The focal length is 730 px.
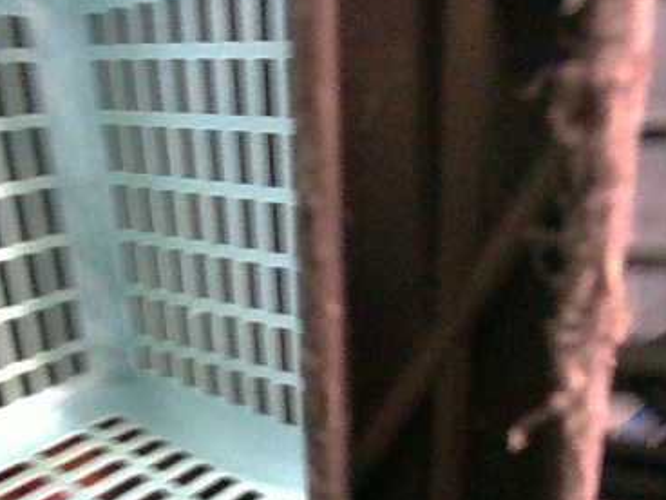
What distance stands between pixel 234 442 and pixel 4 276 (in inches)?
4.89

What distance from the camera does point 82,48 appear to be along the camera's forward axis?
323mm

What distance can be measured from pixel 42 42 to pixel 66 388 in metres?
0.15

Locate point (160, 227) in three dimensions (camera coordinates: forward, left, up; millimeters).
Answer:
(334, 78, 10)

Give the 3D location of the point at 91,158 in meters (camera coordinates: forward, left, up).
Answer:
(0.334, 0.108, 0.040)

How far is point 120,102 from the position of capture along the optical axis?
1.066 feet

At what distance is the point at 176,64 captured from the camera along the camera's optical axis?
305mm

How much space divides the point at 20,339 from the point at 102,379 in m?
0.04

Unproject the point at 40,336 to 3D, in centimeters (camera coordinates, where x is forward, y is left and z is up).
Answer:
(33.5, 13.5, -4.0)

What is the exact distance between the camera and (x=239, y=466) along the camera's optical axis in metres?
0.31

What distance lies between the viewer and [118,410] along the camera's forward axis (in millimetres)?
351

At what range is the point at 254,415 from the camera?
0.33 metres

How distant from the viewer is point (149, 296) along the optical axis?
0.35 meters

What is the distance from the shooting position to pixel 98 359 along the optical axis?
13.87 inches

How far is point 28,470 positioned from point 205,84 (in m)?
0.18

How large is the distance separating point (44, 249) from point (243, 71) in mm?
124

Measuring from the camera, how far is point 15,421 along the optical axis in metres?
0.33

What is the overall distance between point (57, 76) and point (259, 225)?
4.34 inches
